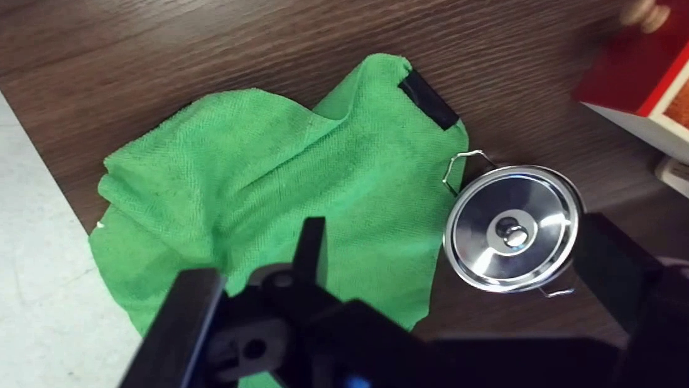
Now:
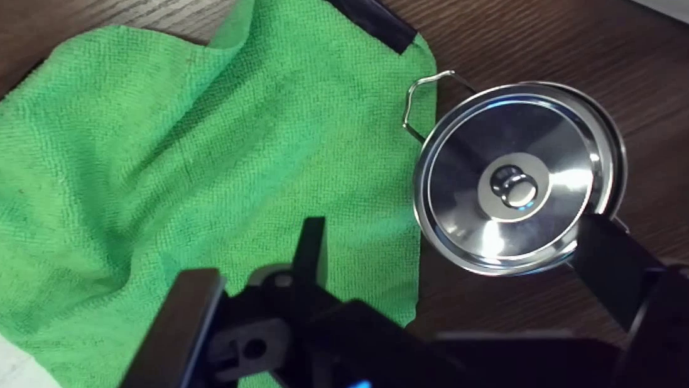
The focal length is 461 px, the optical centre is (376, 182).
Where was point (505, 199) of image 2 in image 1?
[505, 240]
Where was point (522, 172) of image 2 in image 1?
[518, 223]
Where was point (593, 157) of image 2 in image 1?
[565, 219]
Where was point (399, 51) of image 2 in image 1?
[444, 128]
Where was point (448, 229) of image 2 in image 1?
[463, 255]
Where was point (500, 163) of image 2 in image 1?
[504, 215]
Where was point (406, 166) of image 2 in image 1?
[436, 207]
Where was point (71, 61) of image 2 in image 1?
[220, 110]
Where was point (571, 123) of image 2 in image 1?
[554, 195]
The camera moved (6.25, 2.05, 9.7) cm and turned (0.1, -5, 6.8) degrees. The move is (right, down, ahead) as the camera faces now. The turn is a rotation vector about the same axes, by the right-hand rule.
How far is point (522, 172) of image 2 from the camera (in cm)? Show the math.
In image 1: (518, 223)
Lens distortion: small
Without the rotation = (518, 223) rotated by (-0.1, 5, -6.8) degrees = (567, 205)
Parallax in x = 567 − 522 = 45 px
Pixels from centre = 567 − 376 = 191 px
Depth = (focal length × move right − pixels from centre × move ahead) ÷ parallax = (461 × 6.25 − 191 × 9.7) ÷ 45 = (2881.25 − 1852.7) ÷ 45 = 1028.55 ÷ 45 = 22.9 cm
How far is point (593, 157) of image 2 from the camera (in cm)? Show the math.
In image 1: (565, 219)
Lens distortion: small
Without the rotation = (565, 219) rotated by (-0.1, 5, -6.8) degrees = (617, 195)
Parallax in y = 195 − 157 = 38 px
Pixels from centre = 195 − 182 = 13 px
Depth = (focal length × move down − pixels from centre × move ahead) ÷ parallax = (461 × 2.05 − 13 × 9.7) ÷ 38 = (945.05 − 126.1) ÷ 38 = 818.95 ÷ 38 = 21.6 cm
